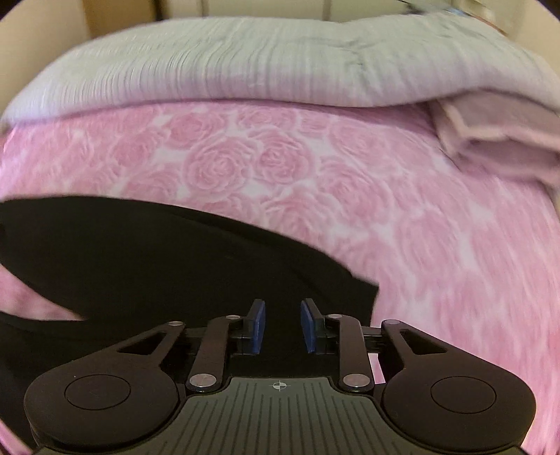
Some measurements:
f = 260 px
Need depth of the spot at pixel (350, 263) from the camera. Tell me briefly.

33.0 centimeters from the camera.

How far is the spot at pixel (324, 267) from me, looking through this camera? Tell me briefly.

32.1 centimeters, roughly.

How far do you reckon the spot at pixel (314, 229) is from the spot at pixel (186, 160)? Answer in a sentence.

My estimate is 25.8 centimeters.

